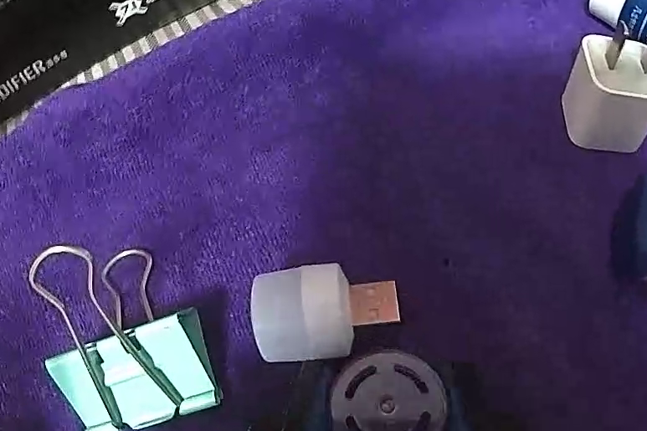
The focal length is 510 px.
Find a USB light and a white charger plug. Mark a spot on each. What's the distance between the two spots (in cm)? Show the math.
USB light: pixel (302, 314), depth ≈ 11.3 cm
White charger plug: pixel (613, 93), depth ≈ 13.4 cm
Difference in the image plane ≈ 10.3 cm
Depth difference = 13.4 - 11.3 = 2.1 cm
Total distance = sqrt(difference in the image plane^2 + depth difference^2) = sqrt(10.3^2 + 2.1^2) = 10.5 cm
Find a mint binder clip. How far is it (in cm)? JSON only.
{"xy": [136, 377], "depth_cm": 11.3}
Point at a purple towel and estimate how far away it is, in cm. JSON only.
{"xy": [395, 133], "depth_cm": 15.9}
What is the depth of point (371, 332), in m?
0.13
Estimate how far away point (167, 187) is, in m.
0.15
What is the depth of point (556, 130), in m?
0.16
